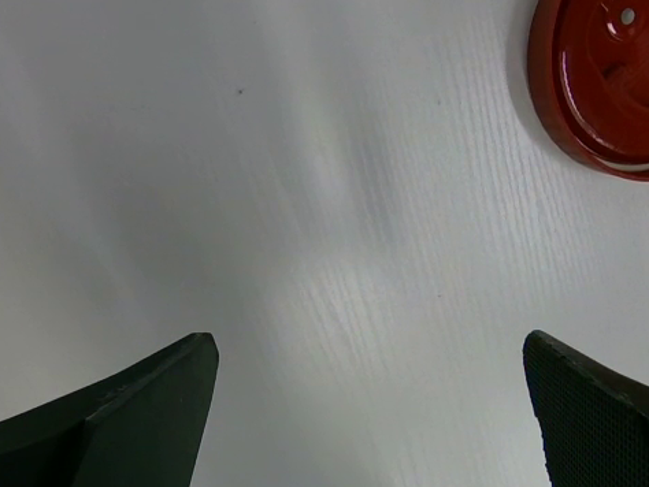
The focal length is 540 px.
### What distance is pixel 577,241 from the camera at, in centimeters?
25.9

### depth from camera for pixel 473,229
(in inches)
9.9

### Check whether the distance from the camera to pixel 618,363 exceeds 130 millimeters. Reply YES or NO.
YES.

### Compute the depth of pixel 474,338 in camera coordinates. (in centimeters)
26.5

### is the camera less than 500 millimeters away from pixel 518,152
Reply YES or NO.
YES.

